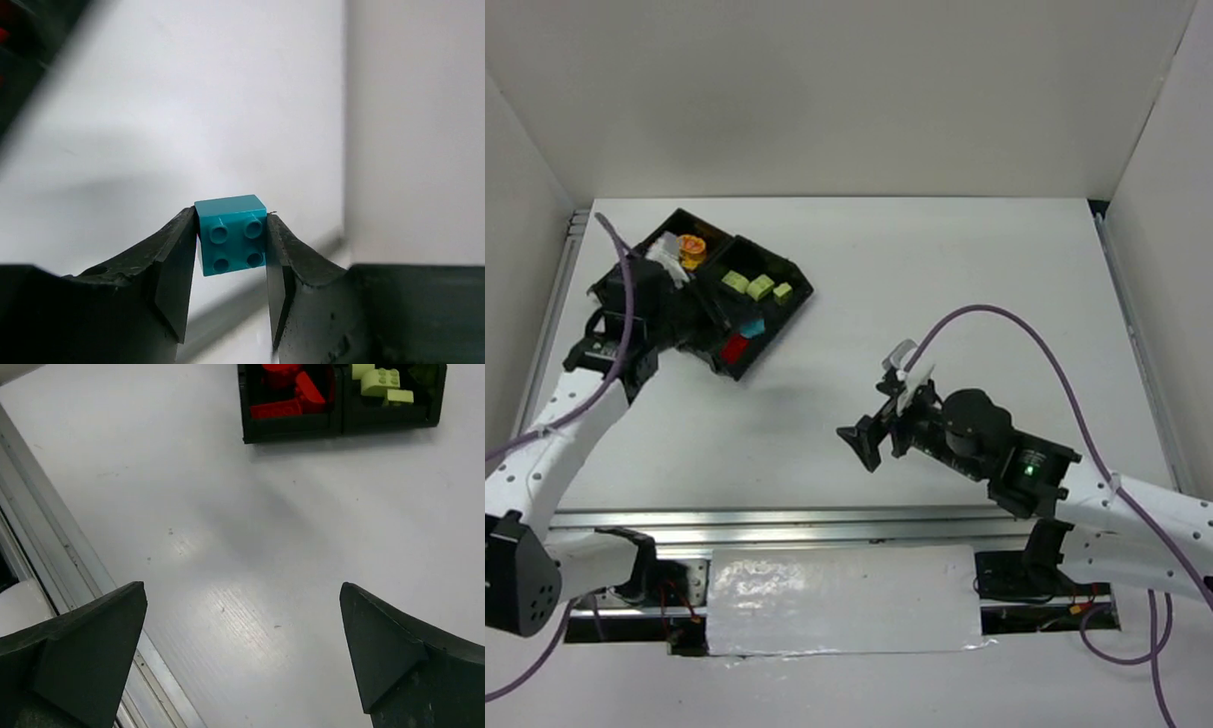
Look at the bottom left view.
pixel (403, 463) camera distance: 41.8 centimeters
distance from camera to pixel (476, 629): 32.4 centimeters
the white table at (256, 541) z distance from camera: 38.5 centimeters
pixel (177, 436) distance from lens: 46.4 centimeters
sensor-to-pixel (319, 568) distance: 36.5 centimeters
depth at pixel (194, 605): 35.8 centimeters
